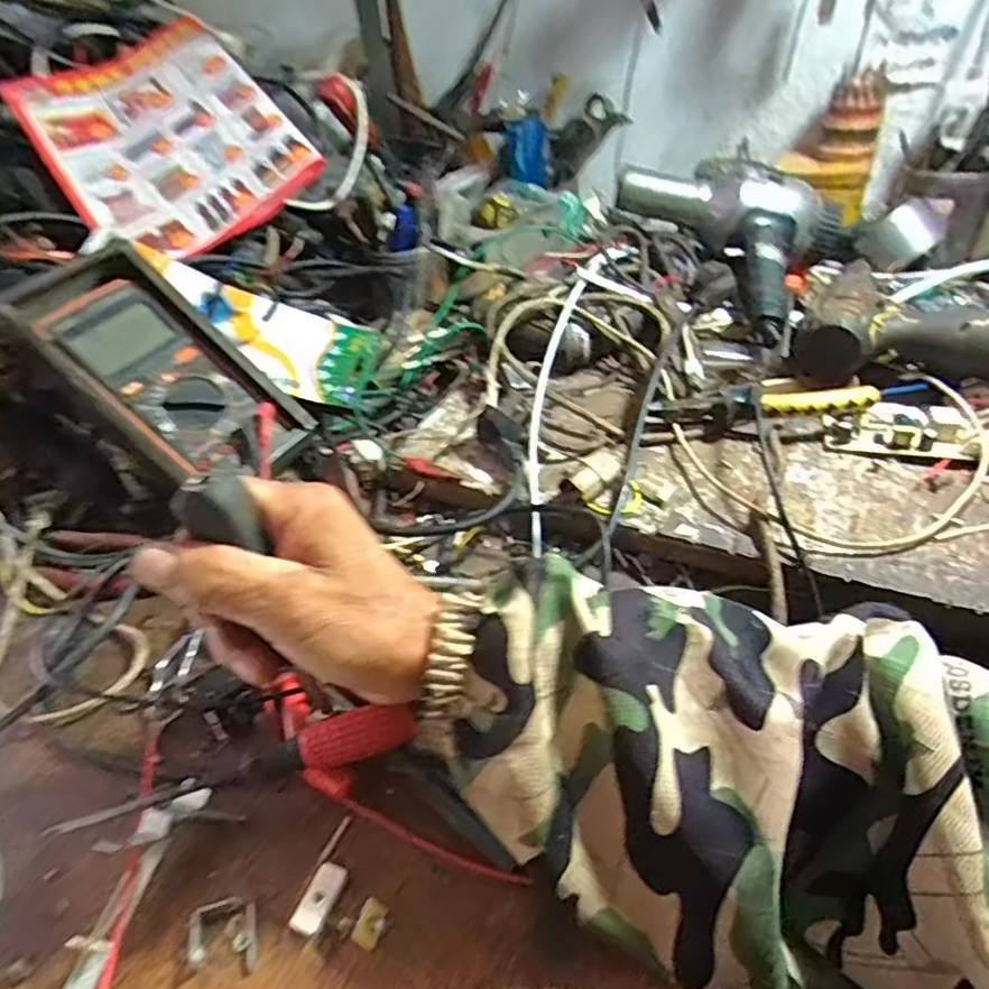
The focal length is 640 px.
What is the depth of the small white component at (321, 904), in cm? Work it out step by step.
Opposite edges: (337, 864), (299, 934)
Real size: about 3.5 cm
Size in the image = sqrt((337 - 299)^2 + (934 - 864)^2) = 80 px
Depth = focal length * real size / size in the image = 640 * 3.5 / 80 = 28.0 cm
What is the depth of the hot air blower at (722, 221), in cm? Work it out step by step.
Opposite edges: (618, 175), (786, 318)
Real size: about 21.3 cm
Size in the image = sqrt((786 - 618)^2 + (318 - 175)^2) = 221 px
Depth = focal length * real size / size in the image = 640 * 21.3 / 221 = 61.7 cm
